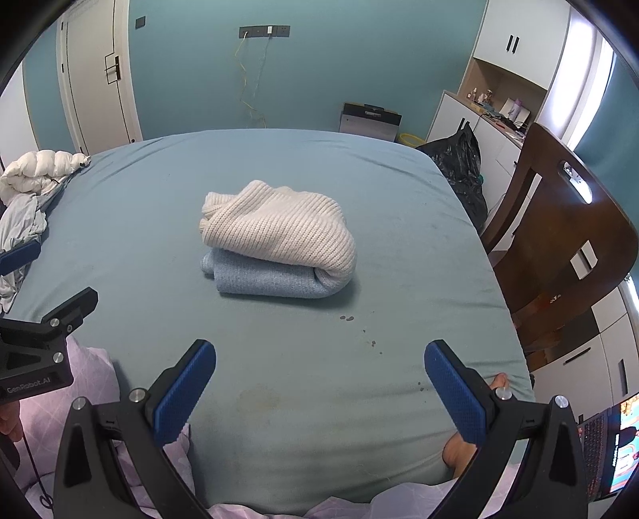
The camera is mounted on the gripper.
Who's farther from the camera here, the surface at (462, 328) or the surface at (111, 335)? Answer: the surface at (462, 328)
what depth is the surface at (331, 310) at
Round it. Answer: ~0.45 meters
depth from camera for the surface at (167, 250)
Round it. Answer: ~0.47 meters
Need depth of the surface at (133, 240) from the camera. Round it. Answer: ~0.47 meters
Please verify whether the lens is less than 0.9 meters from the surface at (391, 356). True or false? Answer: true
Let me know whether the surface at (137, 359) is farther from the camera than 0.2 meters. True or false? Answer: true
